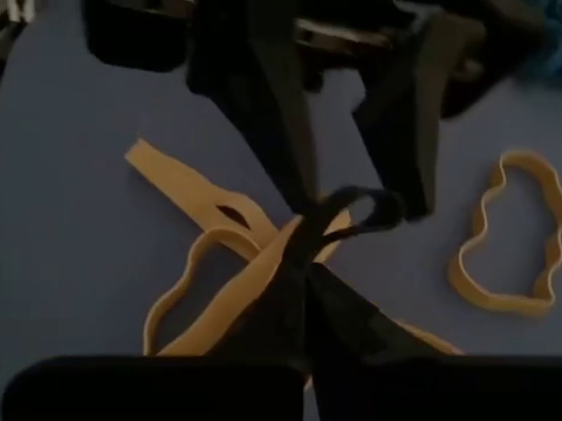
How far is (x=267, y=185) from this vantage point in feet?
0.834

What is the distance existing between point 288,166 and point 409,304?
143 millimetres

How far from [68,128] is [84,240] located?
0.094 m

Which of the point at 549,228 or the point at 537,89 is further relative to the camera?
the point at 537,89

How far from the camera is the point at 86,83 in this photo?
283mm

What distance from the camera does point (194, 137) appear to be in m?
0.269

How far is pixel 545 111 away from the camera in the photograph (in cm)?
36.8

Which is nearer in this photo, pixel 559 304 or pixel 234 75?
pixel 234 75

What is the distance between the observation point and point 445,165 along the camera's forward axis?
0.297m

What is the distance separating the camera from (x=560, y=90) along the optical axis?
0.397m

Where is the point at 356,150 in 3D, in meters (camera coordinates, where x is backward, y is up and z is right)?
(-0.290, 0.045, 0.057)

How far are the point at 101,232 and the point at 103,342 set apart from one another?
0.063 metres

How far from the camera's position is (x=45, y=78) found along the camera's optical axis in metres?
0.277

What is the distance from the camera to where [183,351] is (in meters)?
0.166

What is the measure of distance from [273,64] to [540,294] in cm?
21.8

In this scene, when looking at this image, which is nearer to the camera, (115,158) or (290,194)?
(290,194)

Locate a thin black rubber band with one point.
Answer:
(358, 208)

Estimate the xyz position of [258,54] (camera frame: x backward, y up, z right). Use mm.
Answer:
(-113, 46, -7)
